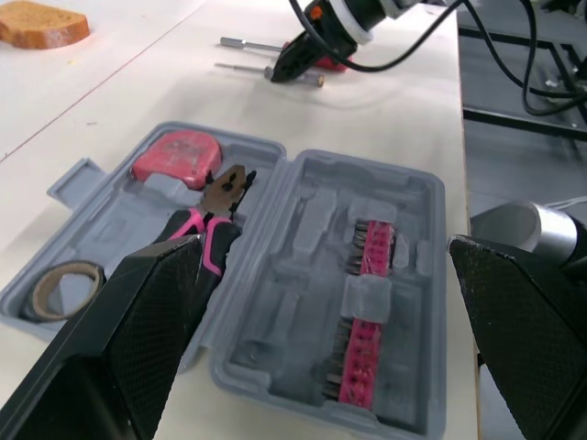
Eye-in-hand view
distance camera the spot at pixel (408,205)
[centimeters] The spot at pixel (408,205) sits about 28.0 cm away.
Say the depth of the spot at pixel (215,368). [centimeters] About 18.1 cm from the camera.
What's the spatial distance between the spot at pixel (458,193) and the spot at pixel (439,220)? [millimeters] Close to 56 mm.
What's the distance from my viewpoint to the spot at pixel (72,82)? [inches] Somewhere near 15.5 in.
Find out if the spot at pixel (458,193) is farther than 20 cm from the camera yes
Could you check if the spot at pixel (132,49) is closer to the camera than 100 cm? yes
